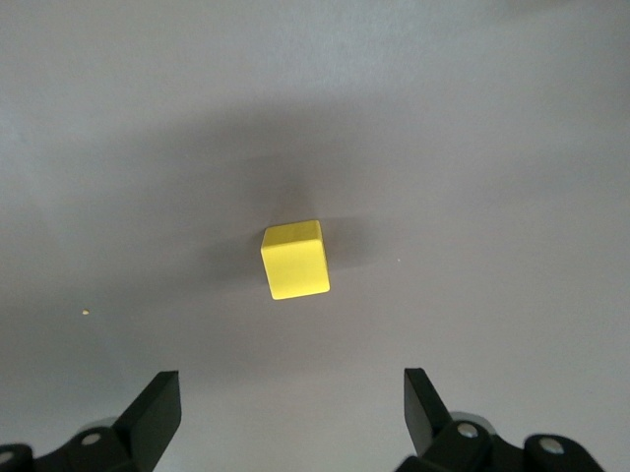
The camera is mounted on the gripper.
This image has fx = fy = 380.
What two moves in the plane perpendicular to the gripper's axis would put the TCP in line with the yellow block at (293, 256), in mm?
left by 7 mm and up by 27 mm
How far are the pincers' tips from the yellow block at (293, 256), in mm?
154 mm
